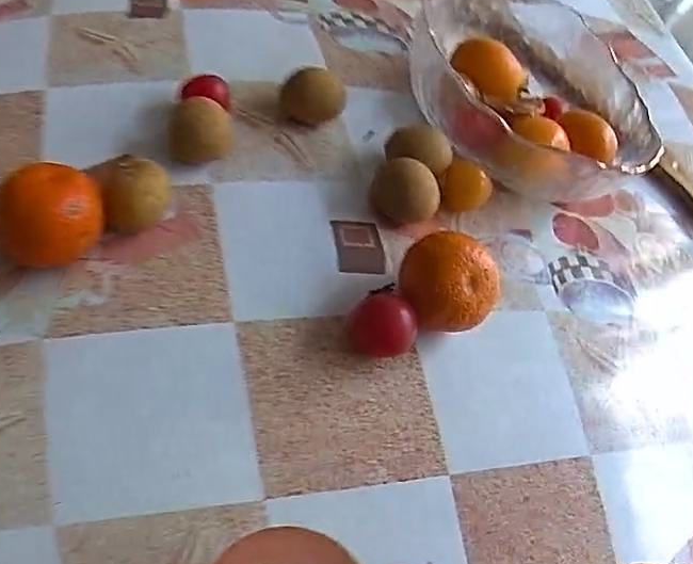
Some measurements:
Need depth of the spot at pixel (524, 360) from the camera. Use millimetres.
256
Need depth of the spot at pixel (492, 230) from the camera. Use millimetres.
289
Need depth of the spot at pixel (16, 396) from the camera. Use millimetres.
190
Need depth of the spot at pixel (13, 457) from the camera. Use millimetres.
179
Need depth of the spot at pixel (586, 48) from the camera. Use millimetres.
332
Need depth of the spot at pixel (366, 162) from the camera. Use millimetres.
288
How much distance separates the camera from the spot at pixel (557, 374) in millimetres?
258
